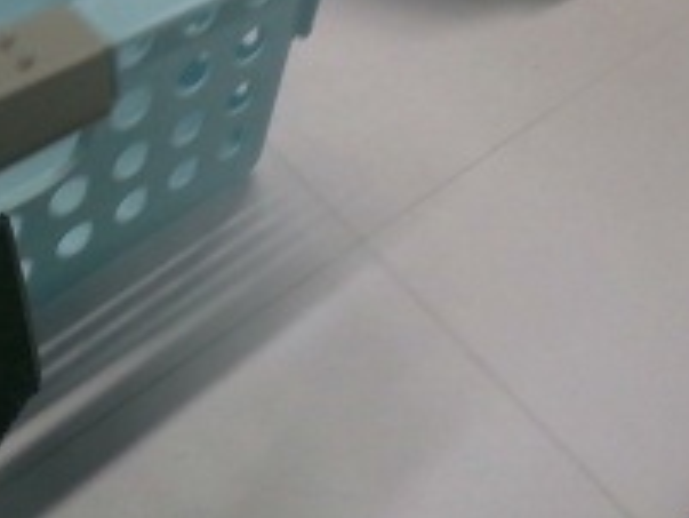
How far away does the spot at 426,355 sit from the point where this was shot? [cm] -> 18.6 cm or so.
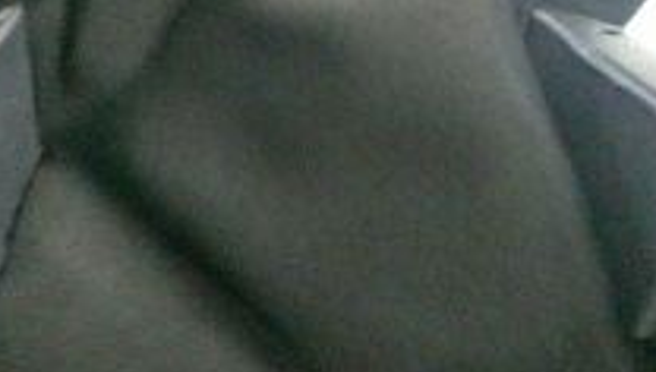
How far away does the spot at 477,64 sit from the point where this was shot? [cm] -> 8.2 cm or so.
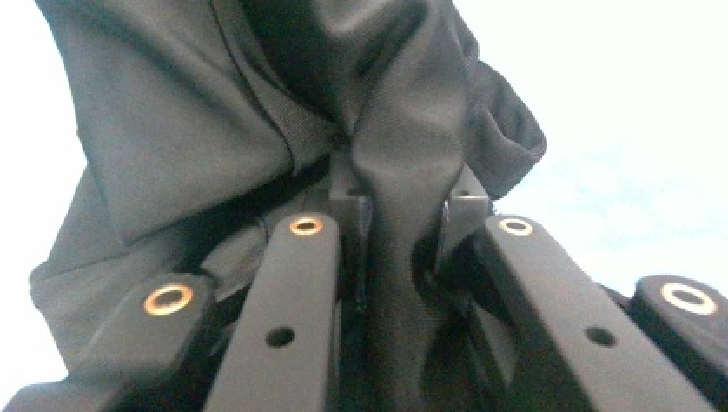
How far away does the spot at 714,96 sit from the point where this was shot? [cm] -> 20.5 cm or so.
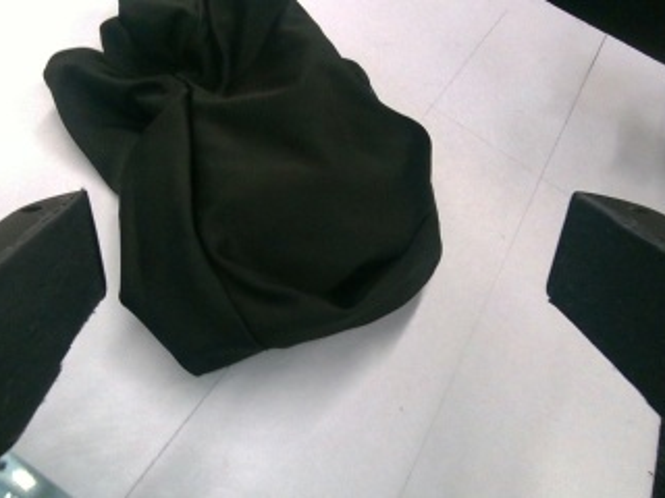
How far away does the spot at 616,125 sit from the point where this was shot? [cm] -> 39.4 cm or so.
